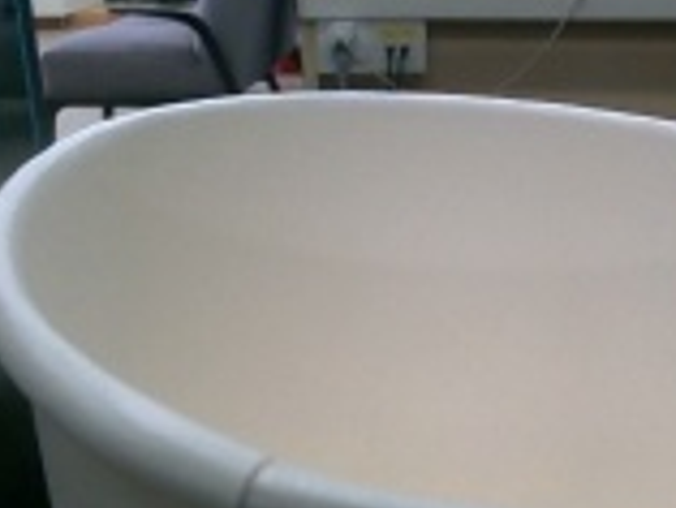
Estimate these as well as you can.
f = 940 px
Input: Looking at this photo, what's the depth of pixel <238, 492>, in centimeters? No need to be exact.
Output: 5 centimeters.
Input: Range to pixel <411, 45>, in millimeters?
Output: 1438 millimeters.
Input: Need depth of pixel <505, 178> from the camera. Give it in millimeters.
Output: 118 millimeters.
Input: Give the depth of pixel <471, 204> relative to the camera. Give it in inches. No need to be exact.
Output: 5 inches.
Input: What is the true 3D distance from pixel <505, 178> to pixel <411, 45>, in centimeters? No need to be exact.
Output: 136 centimeters.
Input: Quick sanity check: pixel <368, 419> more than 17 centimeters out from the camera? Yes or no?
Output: No.
